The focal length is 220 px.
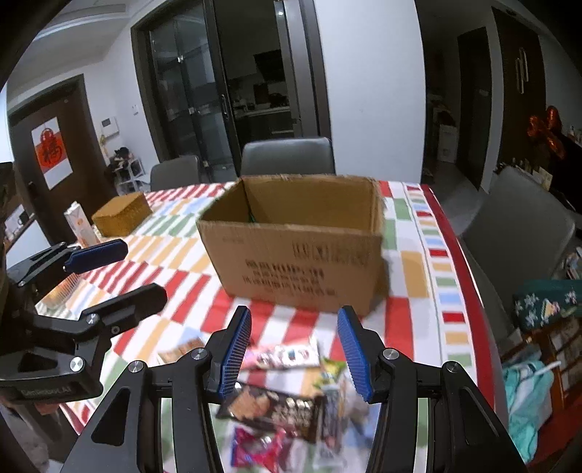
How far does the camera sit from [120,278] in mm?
442

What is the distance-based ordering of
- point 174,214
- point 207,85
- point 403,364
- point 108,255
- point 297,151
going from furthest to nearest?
point 207,85, point 297,151, point 174,214, point 108,255, point 403,364

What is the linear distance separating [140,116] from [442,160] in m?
3.871

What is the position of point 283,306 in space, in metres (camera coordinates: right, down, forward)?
(-0.016, 0.086, 0.337)

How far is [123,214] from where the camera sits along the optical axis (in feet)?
1.889

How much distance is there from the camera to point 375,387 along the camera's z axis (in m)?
0.065

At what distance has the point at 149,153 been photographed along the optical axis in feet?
5.418

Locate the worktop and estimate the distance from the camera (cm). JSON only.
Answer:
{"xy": [411, 269], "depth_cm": 35.5}

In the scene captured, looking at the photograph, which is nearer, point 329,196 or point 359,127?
point 329,196

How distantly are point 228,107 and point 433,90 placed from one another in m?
3.114

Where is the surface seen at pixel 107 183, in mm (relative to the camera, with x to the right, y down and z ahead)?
(-1894, -681, 1610)

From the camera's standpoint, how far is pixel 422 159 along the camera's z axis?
117.1 centimetres

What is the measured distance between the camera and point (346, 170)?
1388mm

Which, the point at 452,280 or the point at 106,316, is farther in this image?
the point at 452,280

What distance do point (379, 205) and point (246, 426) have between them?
31.1cm

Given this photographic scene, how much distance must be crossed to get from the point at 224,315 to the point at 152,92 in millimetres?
2129

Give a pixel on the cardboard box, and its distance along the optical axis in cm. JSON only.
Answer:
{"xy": [298, 251], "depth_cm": 24.6}

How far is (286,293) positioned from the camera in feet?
1.013

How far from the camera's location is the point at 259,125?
3.138 metres
